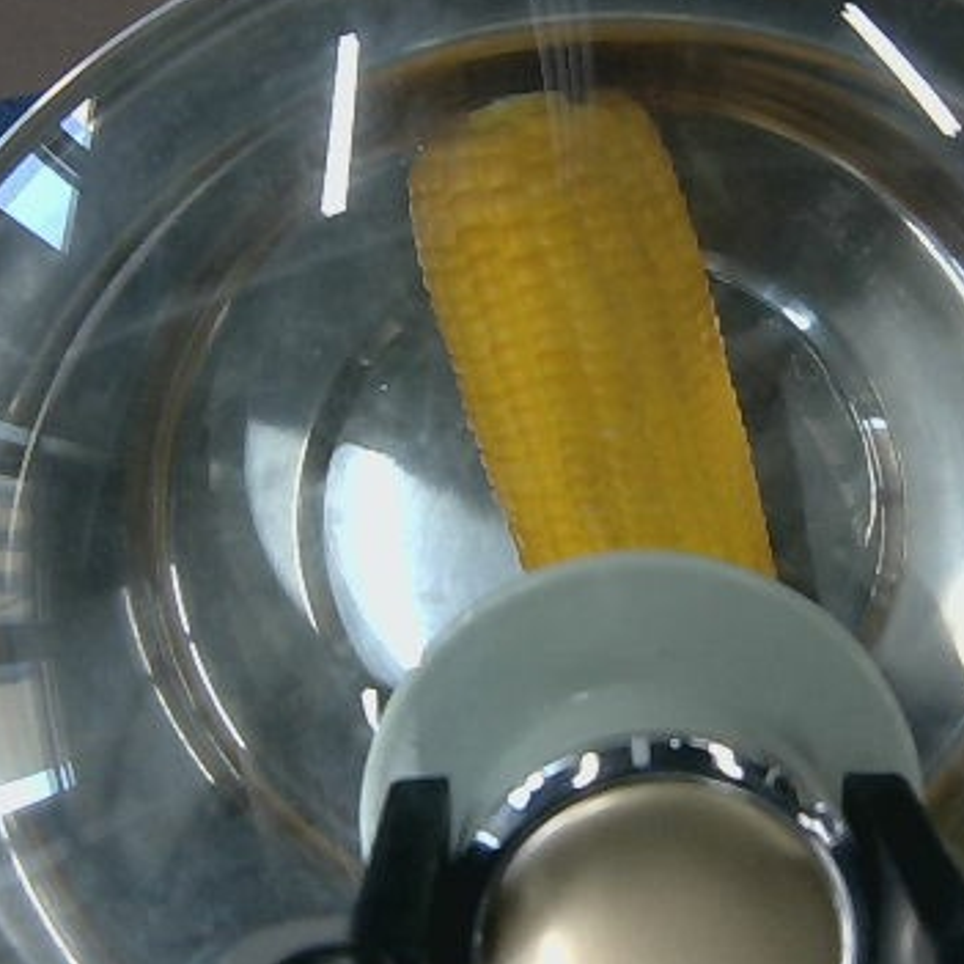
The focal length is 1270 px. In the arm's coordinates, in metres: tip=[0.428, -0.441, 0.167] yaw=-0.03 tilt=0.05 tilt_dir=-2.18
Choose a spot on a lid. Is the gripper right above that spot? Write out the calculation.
Lid: at (155, 506)
Going straight down, the gripper lands at: (646, 844)
Gap right in the image ≈ -0.087 m
Gap up in the image ≈ 0.025 m
Image right, in the arm's axes = (cos(yaw), sin(yaw)) = (cos(-0.03), sin(-0.03)) = (1.000, -0.030)
Image up, in the arm's axes = (-sin(yaw), cos(yaw)) = (0.030, 1.000)
Move = gap right × image right + gap up × image up = -0.087 × (1.000, -0.030) + 0.025 × (0.030, 1.000) = (-0.086, 0.028) m
New position = tip + move = (0.428, -0.441) + (-0.086, 0.028) = (0.342, -0.413) m
Distance to move = √((-0.086)² + 0.028²) = 0.090 m
Lined up (within 0.02 m)? 0.090 ≥ 0.02, so no
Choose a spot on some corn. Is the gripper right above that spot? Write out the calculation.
Corn: at (558, 254)
Going straight down, the gripper lands at: (646, 844)
Gap right in the image ≈ -0.011 m
Gap up in the image ≈ 0.072 m
Image right, in the arm's axes = (cos(yaw), sin(yaw)) = (cos(-0.03), sin(-0.03)) = (1.000, -0.030)
Image up, in the arm's axes = (-sin(yaw), cos(yaw)) = (0.030, 1.000)
Move = gap right × image right + gap up × image up = -0.011 × (1.000, -0.030) + 0.072 × (0.030, 1.000) = (-0.009, 0.072) m
New position = tip + move = (0.428, -0.441) + (-0.009, 0.072) = (0.419, -0.369) m
Distance to move = √((-0.009)² + 0.072²) = 0.073 m
Lined up (within 0.02 m)? 0.073 ≥ 0.02, so no
